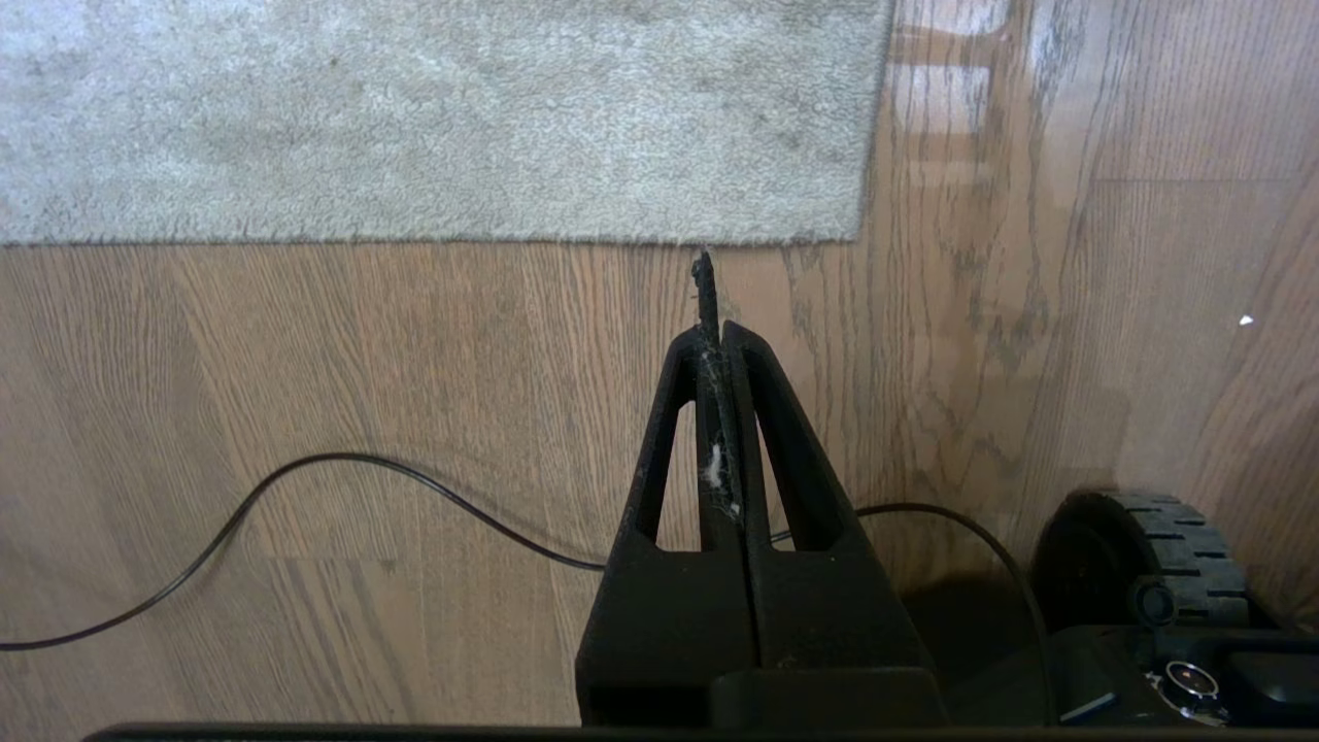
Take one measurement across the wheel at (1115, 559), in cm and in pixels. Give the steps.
True size ≈ 13.7 cm
Endpoints: (1033, 561), (1230, 558)
Apparent size = √((1230 - 1033)² + (561 - 558)²) = 197 px
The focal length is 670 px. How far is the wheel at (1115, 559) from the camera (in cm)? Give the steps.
Depth = focal length · true size / apparent size = 670 · 13.7 / 197 = 46.6 cm
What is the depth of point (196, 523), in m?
0.571
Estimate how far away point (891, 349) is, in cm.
48.7
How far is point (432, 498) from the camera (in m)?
0.547
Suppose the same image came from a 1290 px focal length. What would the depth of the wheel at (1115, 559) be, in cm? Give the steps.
Depth = focal length · true size / apparent size = 1290 · 13.7 / 197 = 89.7 cm
